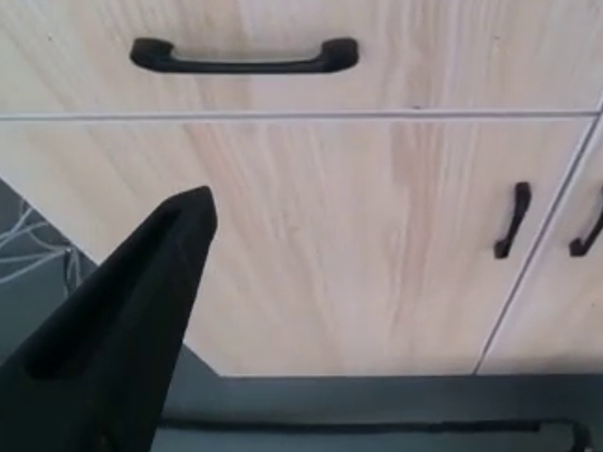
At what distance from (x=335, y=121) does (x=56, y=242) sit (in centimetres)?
96.3

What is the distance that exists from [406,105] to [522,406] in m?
0.779

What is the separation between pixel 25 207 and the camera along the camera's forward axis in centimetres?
129.6

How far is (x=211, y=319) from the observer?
80.6cm

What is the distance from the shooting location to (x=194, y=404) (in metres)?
1.095

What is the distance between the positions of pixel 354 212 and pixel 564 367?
2.024 ft

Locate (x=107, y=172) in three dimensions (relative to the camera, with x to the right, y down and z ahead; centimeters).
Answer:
(-14.4, -4.1, 50.8)

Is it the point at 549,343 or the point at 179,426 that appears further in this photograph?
the point at 179,426

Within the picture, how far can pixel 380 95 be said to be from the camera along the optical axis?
401mm

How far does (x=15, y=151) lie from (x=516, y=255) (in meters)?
0.436

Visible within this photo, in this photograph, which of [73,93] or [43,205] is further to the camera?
[43,205]

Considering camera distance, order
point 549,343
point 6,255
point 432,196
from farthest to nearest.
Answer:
point 6,255
point 549,343
point 432,196

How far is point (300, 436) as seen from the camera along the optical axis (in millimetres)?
1042

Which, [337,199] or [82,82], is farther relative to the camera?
[337,199]

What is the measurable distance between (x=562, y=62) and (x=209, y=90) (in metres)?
0.220

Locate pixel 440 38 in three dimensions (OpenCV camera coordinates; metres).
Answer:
(0.080, -0.107, 0.350)

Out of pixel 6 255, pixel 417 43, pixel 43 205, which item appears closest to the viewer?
pixel 417 43

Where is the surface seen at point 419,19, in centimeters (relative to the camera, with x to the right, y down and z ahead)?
(6.6, -11.4, 34.0)

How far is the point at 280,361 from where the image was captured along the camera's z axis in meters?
0.970

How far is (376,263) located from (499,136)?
23.4 cm

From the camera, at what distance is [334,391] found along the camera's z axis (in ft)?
3.508

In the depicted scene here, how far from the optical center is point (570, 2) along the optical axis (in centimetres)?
31.7

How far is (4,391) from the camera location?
0.287 ft
